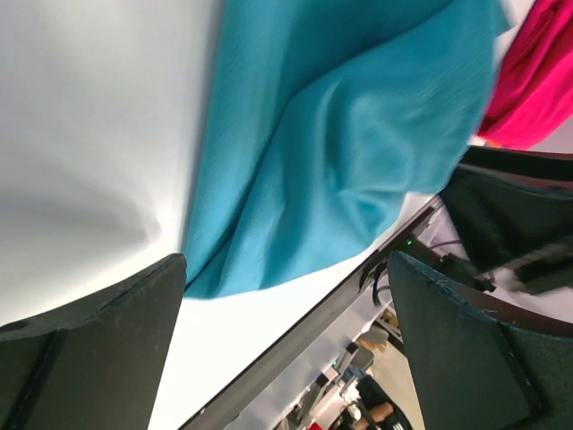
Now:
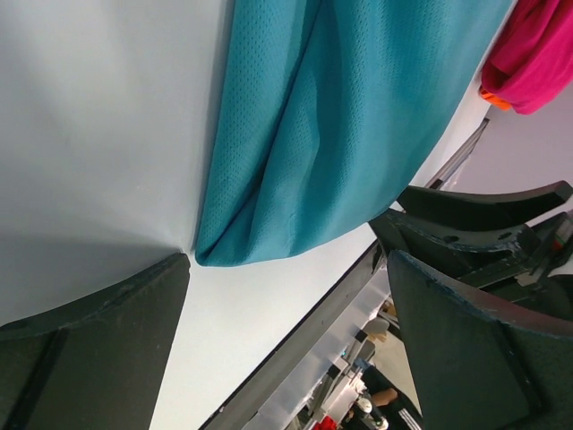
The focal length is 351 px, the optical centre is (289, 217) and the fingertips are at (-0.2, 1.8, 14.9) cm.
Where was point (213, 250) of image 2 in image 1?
[191, 285]
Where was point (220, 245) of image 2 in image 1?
[197, 282]
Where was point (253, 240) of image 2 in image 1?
[224, 280]
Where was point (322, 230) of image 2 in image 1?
[285, 272]
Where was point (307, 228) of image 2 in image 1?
[274, 269]
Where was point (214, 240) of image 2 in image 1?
[192, 277]
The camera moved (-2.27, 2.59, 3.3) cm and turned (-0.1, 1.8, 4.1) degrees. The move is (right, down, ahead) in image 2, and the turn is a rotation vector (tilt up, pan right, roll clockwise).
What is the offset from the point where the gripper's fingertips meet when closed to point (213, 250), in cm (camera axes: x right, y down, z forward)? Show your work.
Match in image 1: (191, 285)
Lens distortion: small
Corrected for the turn = (191, 285) rotated by (0.1, -1.8, -4.1) degrees = (184, 292)
Shift in y = 292 - 250 = 42 px
Pixels from centre = 292 - 217 = 75 px
Depth = (focal length × move down - pixels from centre × move ahead) / shift = (351 × 2.59 - 75 × 3.3) / 42 = (909.09 - 247.5) / 42 = 661.59 / 42 = 15.8 cm
Right of the camera = (x - centre x) × depth / focal length = (213 - 289) × 15.8 / 351 = -3.4 cm
Down from the camera = (y - centre y) × depth / focal length = (250 - 217) × 15.8 / 351 = 1.5 cm
Offset = (right, down, depth) - fingertips = (-3.4, 1.5, 15.8) - (-0.2, 1.8, 14.9) = (-3.2, -0.3, 0.9) cm
Between the fingers? maybe
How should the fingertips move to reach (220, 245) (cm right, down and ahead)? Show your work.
Match in image 1: (197, 282)
Lens distortion: small
Corrected for the turn = (197, 282) rotated by (0.1, -1.8, -4.1) degrees = (190, 289)
Shift in y = 289 - 245 = 44 px
Pixels from centre = 289 - 217 = 72 px
Depth = (focal length × move down - pixels from centre × move ahead) / shift = (351 × 2.59 - 72 × 3.3) / 44 = (909.09 - 237.6) / 44 = 671.49 / 44 = 15.3 cm
Right of the camera = (x - centre x) × depth / focal length = (220 - 289) × 15.3 / 351 = -3.0 cm
Down from the camera = (y - centre y) × depth / focal length = (245 - 217) × 15.3 / 351 = 1.2 cm
Offset = (right, down, depth) - fingertips = (-3.0, 1.2, 15.3) - (-0.2, 1.8, 14.9) = (-2.8, -0.6, 0.4) cm
Between the fingers? maybe
